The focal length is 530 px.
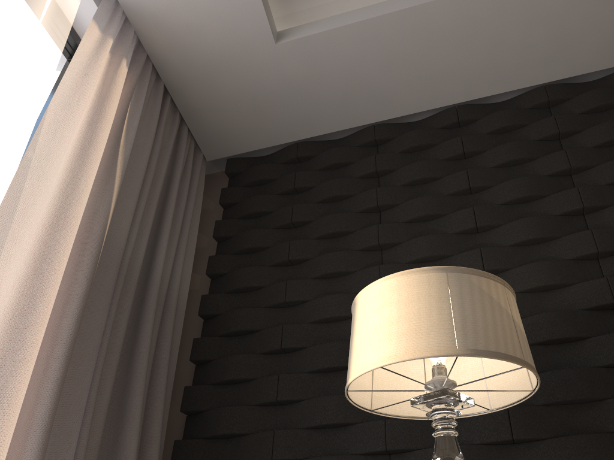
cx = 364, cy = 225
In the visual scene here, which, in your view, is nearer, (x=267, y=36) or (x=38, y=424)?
(x=38, y=424)

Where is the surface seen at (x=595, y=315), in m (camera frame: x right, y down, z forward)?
(0.77, 0.30, 1.77)

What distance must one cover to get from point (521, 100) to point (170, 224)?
164 centimetres

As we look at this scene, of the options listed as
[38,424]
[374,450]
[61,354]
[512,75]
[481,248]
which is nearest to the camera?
[38,424]

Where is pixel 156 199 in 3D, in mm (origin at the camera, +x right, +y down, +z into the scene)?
(-861, -106, 2175)

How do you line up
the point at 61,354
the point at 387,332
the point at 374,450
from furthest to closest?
the point at 374,450 > the point at 61,354 > the point at 387,332

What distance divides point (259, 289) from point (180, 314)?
35 cm

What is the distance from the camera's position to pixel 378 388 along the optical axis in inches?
57.0

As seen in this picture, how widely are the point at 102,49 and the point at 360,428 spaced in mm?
1612

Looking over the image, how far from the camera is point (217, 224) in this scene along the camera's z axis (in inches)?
98.1

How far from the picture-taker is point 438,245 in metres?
2.07

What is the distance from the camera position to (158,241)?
2138 mm

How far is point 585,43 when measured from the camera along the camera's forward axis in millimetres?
2217

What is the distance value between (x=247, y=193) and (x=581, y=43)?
5.41 ft

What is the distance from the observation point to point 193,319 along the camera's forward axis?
7.64ft

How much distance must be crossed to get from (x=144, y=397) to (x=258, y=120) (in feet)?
4.36

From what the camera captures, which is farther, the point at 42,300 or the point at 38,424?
the point at 42,300

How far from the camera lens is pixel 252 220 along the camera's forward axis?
2.49 metres

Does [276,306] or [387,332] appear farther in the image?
[276,306]

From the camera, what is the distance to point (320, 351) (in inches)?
77.0

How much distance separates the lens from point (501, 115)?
2.35m

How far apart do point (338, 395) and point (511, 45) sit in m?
1.57

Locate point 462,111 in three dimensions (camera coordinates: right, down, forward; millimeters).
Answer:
(452, -524, 2441)
